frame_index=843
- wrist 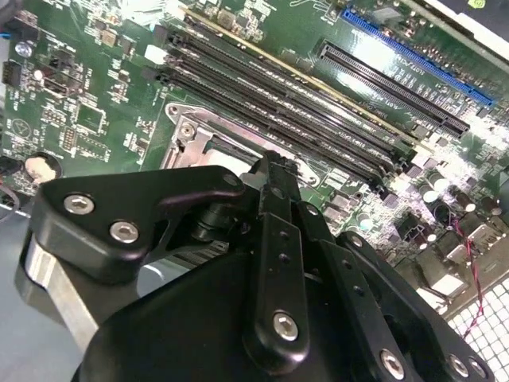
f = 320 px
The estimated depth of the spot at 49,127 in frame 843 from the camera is 7.8 in.
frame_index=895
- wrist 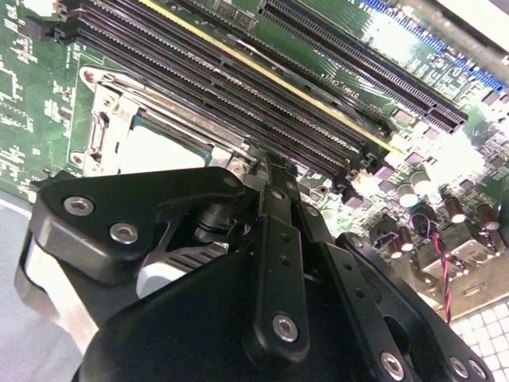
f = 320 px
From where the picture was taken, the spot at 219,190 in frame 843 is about 4.0 in away.
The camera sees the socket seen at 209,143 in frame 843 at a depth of 7.4 in.
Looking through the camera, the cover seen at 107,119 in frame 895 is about 6.2 in away.
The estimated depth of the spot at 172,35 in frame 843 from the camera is 6.0 in.
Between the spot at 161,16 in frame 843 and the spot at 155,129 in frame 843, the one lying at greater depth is the spot at 155,129 in frame 843.
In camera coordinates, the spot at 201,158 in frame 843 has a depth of 7.5 in.
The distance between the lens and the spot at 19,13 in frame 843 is 6.5 in.
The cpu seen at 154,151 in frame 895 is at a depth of 6.3 in.
